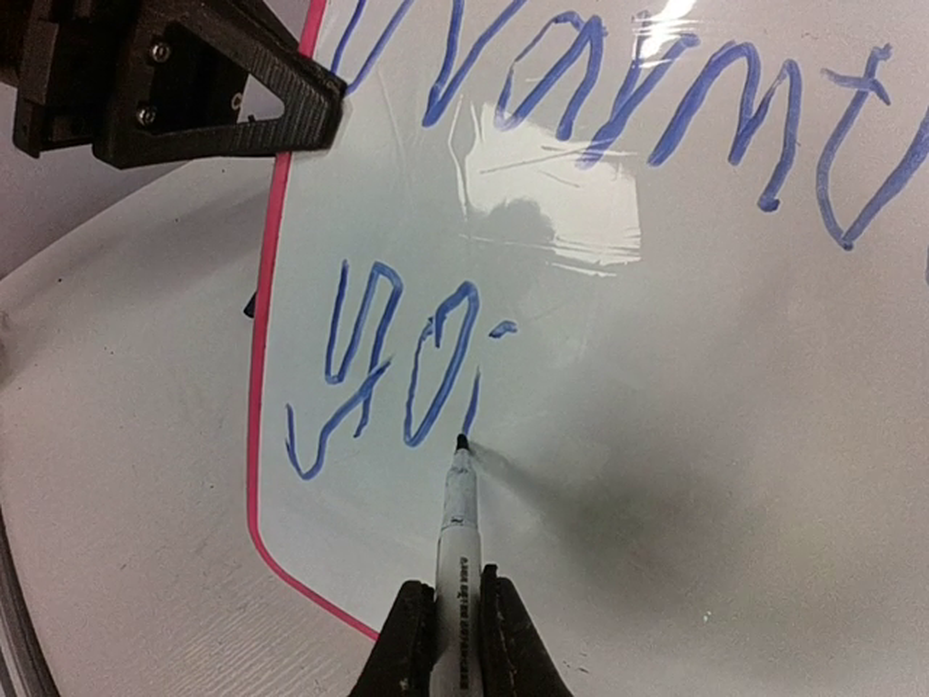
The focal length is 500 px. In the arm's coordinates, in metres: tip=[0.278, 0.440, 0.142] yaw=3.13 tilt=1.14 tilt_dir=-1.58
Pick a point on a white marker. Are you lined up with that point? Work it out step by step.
White marker: pixel (456, 671)
Going straight down, the gripper lands at: (464, 599)
Offset right in the image ≈ -0.001 m
Offset up in the image ≈ -0.016 m
Image right, in the arm's axes = (cos(yaw), sin(yaw)) = (cos(3.13), sin(3.13)) = (-1.000, 0.012)
Image up, in the arm's axes = (-sin(yaw), cos(yaw)) = (-0.012, -1.000)
Move = offset right × image right + offset up × image up = -0.001 × (-1.000, 0.012) + (-0.016) × (-0.012, -1.000) = (0.001, 0.016) m
Goal = tip + move = (0.278, 0.440) + (0.001, 0.016) = (0.279, 0.456) m
Distance to move = √(0.001² + 0.016²) = 0.016 m
Lined up (within 0.02 m)? 0.016 < 0.02, so yes
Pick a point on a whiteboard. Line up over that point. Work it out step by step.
Whiteboard: pixel (611, 240)
Going straight down, the gripper lands at: (464, 599)
Offset right in the image ≈ 0.035 m
Offset up in the image ≈ 0.069 m
Image right, in the arm's axes = (cos(yaw), sin(yaw)) = (cos(3.13), sin(3.13)) = (-1.000, 0.012)
Image up, in the arm's axes = (-sin(yaw), cos(yaw)) = (-0.012, -1.000)
Move = offset right × image right + offset up × image up = 0.035 × (-1.000, 0.012) + 0.069 × (-0.012, -1.000) = (-0.036, -0.069) m
Goal = tip + move = (0.278, 0.440) + (-0.036, -0.069) = (0.242, 0.371) m
Distance to move = √((-0.036)² + (-0.069)²) = 0.078 m
Lined up already (within 0.02 m)? 0.078 ≥ 0.02, so no
